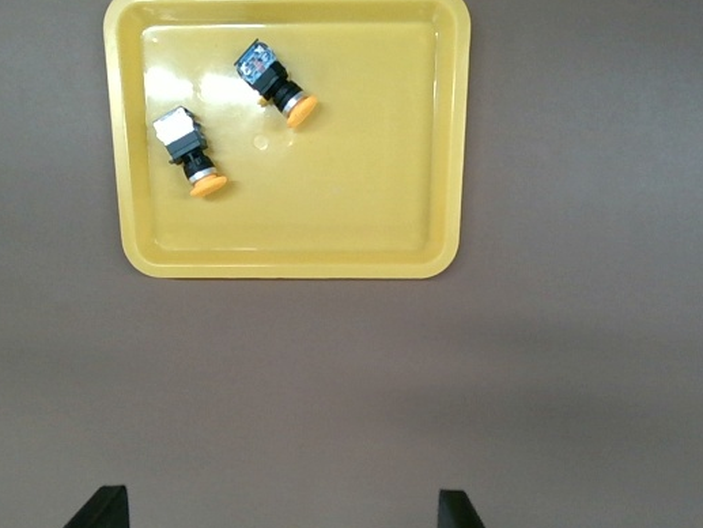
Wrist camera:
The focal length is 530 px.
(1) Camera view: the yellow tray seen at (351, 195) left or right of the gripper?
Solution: right
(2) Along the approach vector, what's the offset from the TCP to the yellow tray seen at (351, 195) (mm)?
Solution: 389
